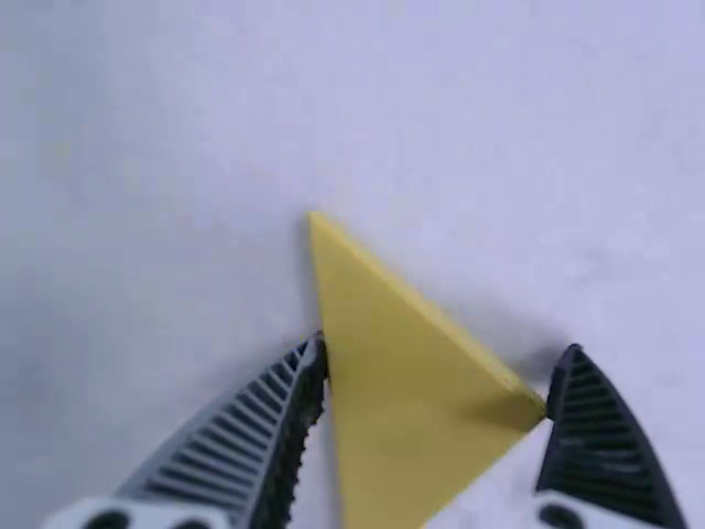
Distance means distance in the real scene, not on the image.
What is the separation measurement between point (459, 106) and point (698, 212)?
0.183 ft

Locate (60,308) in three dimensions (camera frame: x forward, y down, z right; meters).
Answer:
(0.122, 0.010, -0.071)

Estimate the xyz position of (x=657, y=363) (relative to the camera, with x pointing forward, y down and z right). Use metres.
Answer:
(0.113, 0.022, 0.069)

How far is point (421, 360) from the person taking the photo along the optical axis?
11.3cm

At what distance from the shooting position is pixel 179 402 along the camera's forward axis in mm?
125

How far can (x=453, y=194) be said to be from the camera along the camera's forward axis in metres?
0.11

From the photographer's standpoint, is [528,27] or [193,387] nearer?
[528,27]

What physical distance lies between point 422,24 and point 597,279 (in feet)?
0.22

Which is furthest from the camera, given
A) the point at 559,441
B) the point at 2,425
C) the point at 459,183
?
the point at 2,425

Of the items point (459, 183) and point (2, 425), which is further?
point (2, 425)

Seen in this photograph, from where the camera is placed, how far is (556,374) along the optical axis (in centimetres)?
10.6

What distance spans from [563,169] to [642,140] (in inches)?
0.66

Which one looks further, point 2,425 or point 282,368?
point 2,425

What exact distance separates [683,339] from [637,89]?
56mm

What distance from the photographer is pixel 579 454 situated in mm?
86

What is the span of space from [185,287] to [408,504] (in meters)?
0.08

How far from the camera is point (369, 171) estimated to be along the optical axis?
0.11 metres

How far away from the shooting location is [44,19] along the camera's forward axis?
111mm

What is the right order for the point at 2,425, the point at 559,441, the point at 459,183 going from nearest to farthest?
the point at 559,441, the point at 459,183, the point at 2,425

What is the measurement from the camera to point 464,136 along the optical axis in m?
0.11

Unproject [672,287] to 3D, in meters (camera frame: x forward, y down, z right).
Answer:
(0.110, 0.005, 0.071)

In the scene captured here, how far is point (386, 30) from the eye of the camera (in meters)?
0.10
